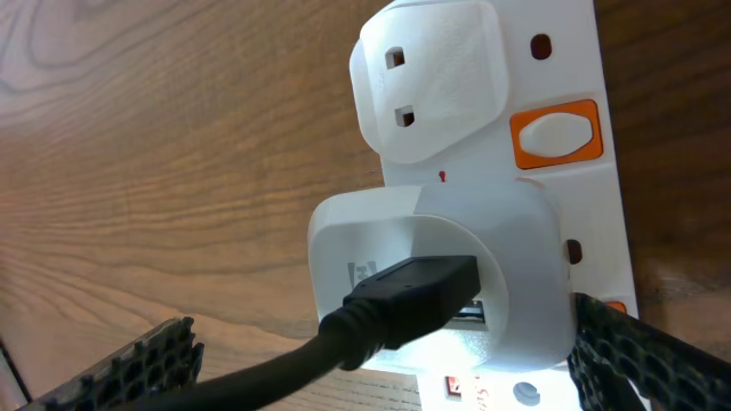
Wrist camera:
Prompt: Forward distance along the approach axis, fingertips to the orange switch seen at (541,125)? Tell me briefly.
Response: Approximately 0.026 m.

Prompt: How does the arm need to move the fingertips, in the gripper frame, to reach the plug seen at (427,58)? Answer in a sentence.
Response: Go 0.019 m to the right, 0.065 m up and 0.043 m forward.

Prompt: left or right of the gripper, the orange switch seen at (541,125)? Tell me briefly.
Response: Should be right.

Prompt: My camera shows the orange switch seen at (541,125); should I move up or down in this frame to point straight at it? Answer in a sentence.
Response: Shift up.

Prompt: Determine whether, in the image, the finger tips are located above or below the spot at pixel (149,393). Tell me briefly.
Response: The finger tips appear above the spot at pixel (149,393) in the image.

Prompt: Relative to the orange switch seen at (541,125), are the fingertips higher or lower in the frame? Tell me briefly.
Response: In the frame, the fingertips appear lower than the orange switch seen at (541,125).

